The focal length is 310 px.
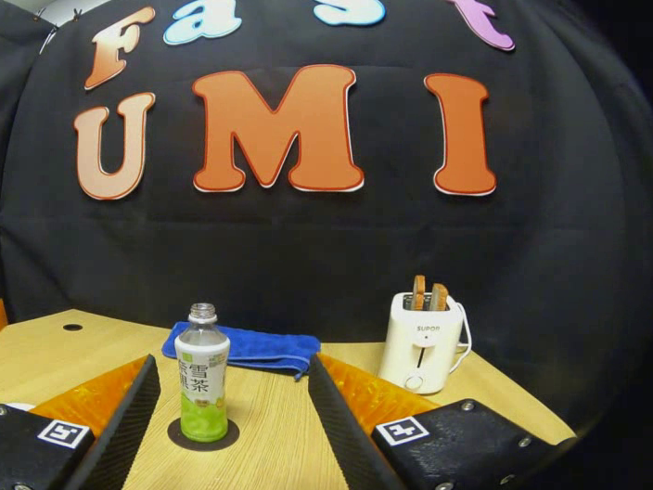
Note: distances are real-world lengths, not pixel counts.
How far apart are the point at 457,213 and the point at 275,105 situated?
0.47m

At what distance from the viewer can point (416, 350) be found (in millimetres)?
427

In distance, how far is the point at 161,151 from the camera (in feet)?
1.97

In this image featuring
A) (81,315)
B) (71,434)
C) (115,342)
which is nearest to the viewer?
(71,434)

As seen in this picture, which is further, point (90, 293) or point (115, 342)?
point (90, 293)

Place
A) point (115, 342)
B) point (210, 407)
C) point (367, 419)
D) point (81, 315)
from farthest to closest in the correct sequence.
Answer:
point (81, 315), point (115, 342), point (210, 407), point (367, 419)

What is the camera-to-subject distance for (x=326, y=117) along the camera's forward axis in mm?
588

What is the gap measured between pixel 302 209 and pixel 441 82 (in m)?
0.48

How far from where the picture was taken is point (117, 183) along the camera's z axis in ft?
1.99

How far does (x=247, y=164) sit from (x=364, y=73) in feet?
1.21

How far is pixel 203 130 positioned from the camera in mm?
595

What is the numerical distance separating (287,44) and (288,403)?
88.1cm

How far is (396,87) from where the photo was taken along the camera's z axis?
1.908 feet

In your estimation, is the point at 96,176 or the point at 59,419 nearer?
the point at 59,419

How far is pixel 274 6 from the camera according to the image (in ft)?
1.98

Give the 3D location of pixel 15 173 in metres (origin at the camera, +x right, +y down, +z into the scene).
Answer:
(-1.029, -0.281, 0.565)

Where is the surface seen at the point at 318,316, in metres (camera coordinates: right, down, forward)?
(-0.011, 0.180, 0.650)

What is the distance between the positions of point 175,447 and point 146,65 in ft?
3.36

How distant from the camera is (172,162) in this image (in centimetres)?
60.1

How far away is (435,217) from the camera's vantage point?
60.4cm

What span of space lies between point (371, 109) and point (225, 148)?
33.9cm

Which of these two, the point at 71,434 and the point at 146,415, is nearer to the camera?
the point at 71,434

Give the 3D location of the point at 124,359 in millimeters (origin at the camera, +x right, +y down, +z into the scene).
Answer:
(-384, 279, 461)
